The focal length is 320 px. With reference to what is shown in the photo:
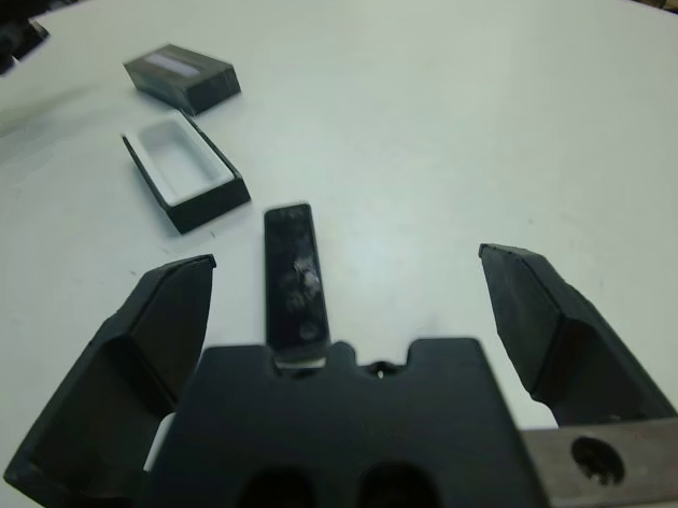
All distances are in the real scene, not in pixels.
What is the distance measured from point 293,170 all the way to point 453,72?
18.9 centimetres

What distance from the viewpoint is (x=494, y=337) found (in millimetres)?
143

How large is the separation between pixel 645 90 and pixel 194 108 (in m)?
0.383

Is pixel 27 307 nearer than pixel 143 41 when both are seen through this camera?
Yes

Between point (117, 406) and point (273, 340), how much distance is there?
0.070 meters

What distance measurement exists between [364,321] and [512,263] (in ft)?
0.259

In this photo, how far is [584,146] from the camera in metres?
0.219

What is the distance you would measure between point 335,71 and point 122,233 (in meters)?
0.247

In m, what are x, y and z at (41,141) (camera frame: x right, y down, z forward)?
(-0.274, -0.103, 0.301)

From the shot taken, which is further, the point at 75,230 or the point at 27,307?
the point at 75,230

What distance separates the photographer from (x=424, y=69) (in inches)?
12.32

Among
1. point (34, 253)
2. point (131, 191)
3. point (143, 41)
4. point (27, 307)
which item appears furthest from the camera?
point (143, 41)

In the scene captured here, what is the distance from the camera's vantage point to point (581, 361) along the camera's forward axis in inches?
2.72

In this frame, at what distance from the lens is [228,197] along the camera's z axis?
0.206m

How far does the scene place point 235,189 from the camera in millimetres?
206

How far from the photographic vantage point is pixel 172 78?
0.295 metres

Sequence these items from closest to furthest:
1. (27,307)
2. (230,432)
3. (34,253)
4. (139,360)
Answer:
(230,432), (139,360), (27,307), (34,253)

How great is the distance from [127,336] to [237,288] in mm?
103

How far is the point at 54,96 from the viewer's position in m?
0.363

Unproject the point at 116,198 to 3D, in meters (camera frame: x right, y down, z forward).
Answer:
(-0.159, -0.039, 0.235)

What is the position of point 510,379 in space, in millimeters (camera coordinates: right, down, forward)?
(73, 53, 130)

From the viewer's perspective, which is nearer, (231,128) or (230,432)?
(230,432)

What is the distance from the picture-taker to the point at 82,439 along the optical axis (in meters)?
0.061
